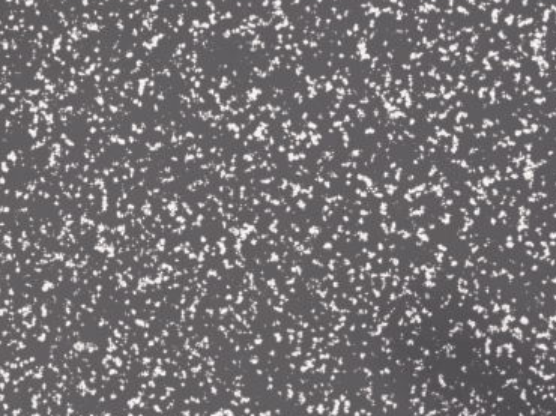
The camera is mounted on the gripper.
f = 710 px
Euclidean the spot at [57, 161]–the spot at [23, 376] (centimeters) = 9
the spot at [184, 48] z distance from camera (centimeters) = 28
camera range to the spot at [93, 180] (centimeters) = 29
measured depth of the spot at [57, 161] (centimeters) = 29
depth at the spot at [23, 376] (centimeters) = 30
distance from camera to the spot at [429, 223] (centimeters) = 27
the spot at [480, 201] distance from lens (centimeters) = 27
